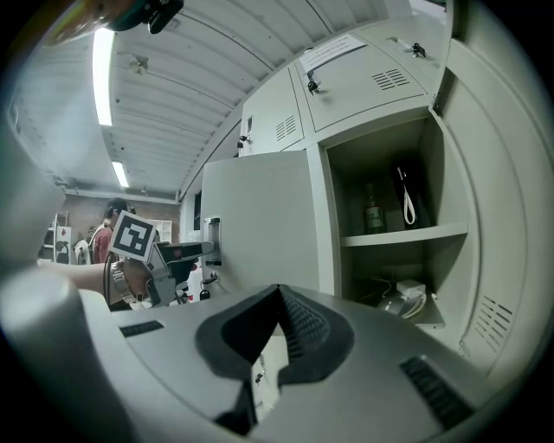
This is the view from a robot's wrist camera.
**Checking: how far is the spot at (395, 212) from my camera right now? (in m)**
Maybe 0.411 metres.

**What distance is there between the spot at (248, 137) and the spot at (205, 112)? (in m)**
Best guess: 1.797 metres.

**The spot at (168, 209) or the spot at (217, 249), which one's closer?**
I'd say the spot at (217, 249).

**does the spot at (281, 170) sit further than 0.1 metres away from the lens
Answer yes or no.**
yes

